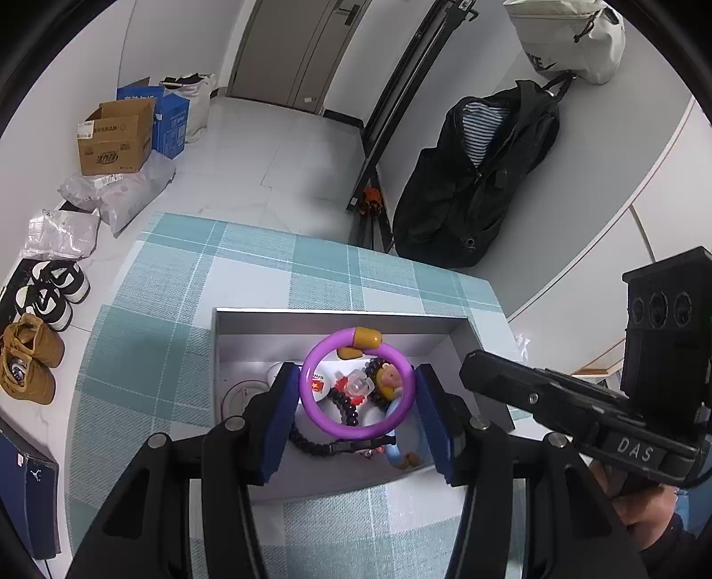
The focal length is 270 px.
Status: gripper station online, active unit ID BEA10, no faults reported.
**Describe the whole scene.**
A black gripper with blue fingertips holds a purple ring above an open grey box of small trinkets, on a table with a checked cloth. Behind the table are a pale tiled floor, a closed door, shoes and boxes along the left wall, and a black bag hanging on the right.

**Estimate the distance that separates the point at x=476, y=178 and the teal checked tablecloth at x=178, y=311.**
roughly 0.484 m

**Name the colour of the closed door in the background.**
The door is grey.

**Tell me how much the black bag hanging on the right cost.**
Can't tell from the photo.

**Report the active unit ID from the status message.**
The active unit ID is BEA10.

